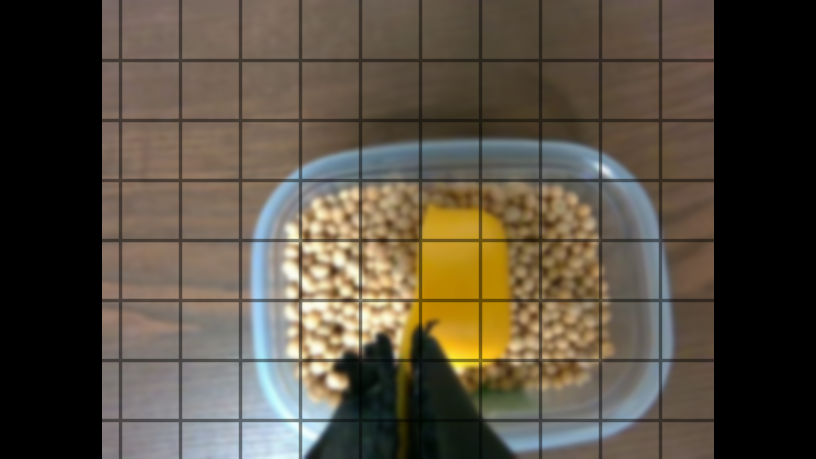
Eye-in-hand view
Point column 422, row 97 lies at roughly 9.5 inches from the camera.
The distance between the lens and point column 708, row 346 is 9.4 inches.
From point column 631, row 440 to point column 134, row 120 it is 13.1 inches.
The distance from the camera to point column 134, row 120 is 9.1 inches.
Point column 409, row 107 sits 9.5 inches from the camera.
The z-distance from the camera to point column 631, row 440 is 9.1 inches.
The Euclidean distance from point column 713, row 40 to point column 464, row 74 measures 6.0 inches.
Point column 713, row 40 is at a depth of 10.1 inches.
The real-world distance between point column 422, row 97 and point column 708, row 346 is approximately 8.4 inches.
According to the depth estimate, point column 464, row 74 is 9.6 inches from the camera.
